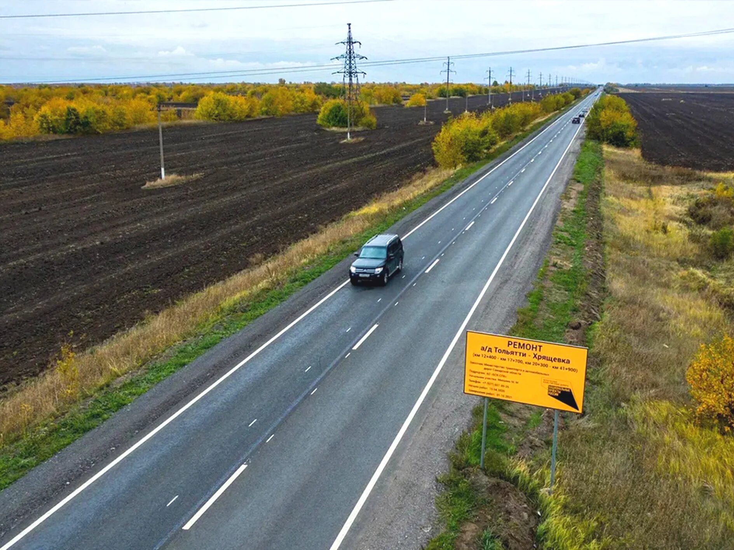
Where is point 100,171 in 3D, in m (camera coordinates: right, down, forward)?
(-26.46, -10.26, 56.70)

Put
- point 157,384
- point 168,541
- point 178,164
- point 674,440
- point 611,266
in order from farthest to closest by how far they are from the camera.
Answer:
point 178,164, point 611,266, point 157,384, point 674,440, point 168,541

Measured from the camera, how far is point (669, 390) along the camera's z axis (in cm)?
1690

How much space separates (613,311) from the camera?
2256cm

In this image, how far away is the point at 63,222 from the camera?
37.9m

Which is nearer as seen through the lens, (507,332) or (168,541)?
(168,541)

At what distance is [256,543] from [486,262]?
64.3 ft

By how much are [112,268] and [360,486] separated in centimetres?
2182

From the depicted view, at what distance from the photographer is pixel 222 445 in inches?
547

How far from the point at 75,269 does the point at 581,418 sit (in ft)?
82.0

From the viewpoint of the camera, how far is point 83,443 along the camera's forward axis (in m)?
14.0

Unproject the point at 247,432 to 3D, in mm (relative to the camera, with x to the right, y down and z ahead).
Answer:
(-3012, 3983, 14423)

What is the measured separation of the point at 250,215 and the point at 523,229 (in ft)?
61.6

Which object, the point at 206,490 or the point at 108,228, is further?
the point at 108,228

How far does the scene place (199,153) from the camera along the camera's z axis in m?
70.7

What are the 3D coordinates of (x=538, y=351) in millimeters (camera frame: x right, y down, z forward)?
(3528, 1576, 11757)

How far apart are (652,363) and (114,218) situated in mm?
34384

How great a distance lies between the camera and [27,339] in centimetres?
2127

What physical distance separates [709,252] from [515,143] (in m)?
48.1

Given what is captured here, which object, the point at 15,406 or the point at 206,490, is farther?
the point at 15,406

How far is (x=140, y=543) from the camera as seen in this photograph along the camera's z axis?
1080 cm

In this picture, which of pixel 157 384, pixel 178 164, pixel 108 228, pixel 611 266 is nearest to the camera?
pixel 157 384

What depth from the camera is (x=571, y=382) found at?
11561mm
